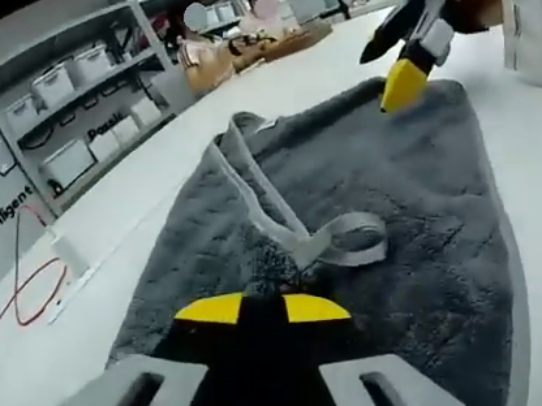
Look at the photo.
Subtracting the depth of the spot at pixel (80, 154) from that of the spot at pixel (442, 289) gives -1675 mm.
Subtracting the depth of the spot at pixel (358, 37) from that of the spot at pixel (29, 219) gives 948 mm.
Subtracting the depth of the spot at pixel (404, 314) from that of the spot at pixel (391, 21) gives 133 mm.
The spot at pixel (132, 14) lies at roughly 2050 mm from the camera.
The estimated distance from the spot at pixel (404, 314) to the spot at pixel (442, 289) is 20 mm.
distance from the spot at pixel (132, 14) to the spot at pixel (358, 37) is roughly 2546 mm
